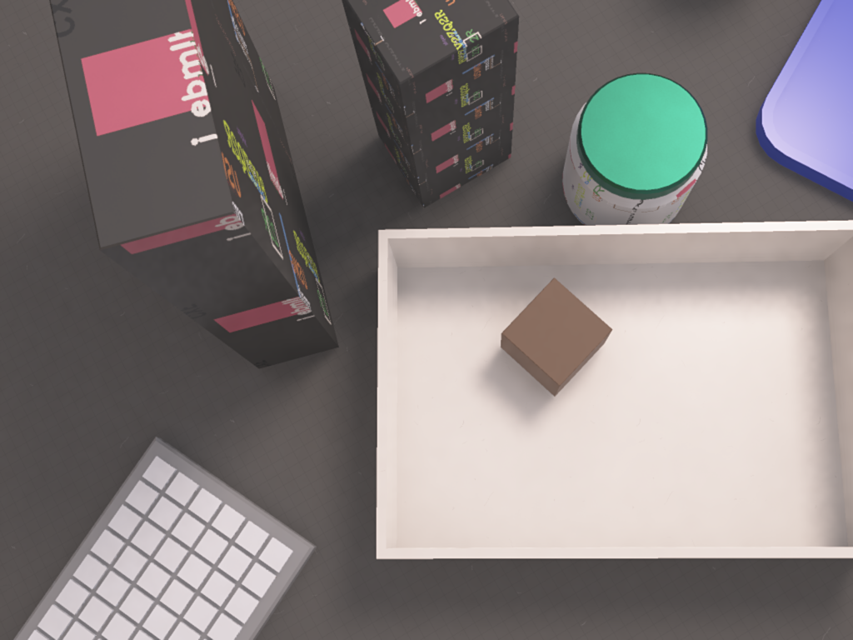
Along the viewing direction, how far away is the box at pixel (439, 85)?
About 55.9 cm.
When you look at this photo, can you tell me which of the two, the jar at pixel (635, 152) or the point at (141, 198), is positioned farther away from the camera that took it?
The jar at pixel (635, 152).
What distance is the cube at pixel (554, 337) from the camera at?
About 65.3 cm.
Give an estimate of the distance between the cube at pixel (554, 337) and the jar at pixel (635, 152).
About 12.3 cm.
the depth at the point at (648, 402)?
About 69.0 cm.
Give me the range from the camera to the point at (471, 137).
About 65.6 cm.
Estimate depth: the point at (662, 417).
About 68.8 cm.
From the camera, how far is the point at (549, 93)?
About 74.2 cm.
